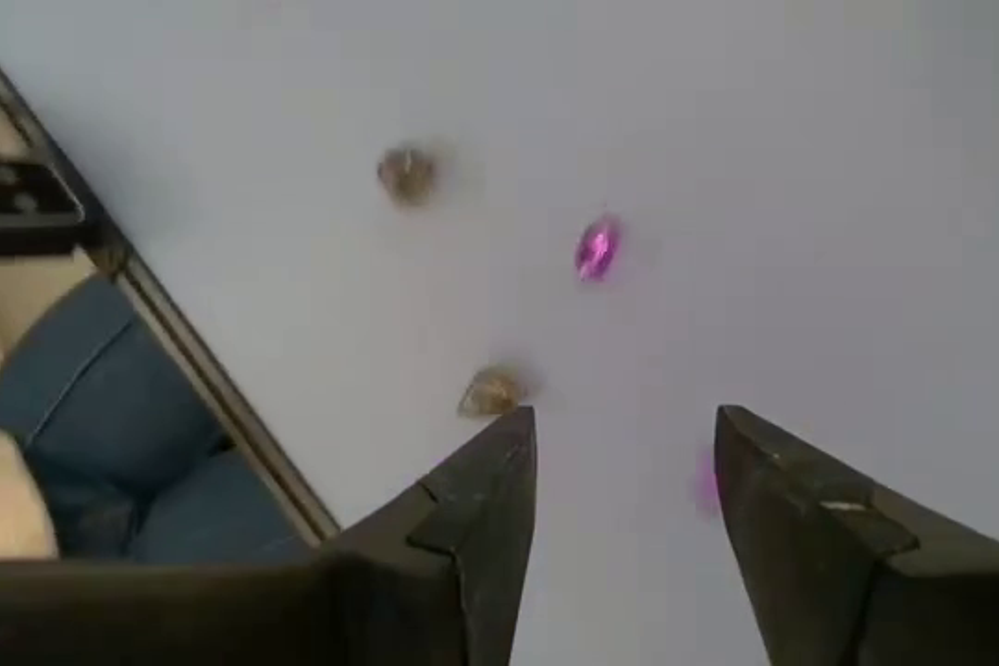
[request] Along the approach direction, how far is the purple decoration seen at (604,232) past the fingertips?
A: 5 cm
B: 8 cm
C: 3 cm
D: 13 cm
[reply] D
[request] In the robot's wrist image, does the tool tip move up or down to aim at the purple decoration seen at (604,232)?
A: up
B: down
[reply] A
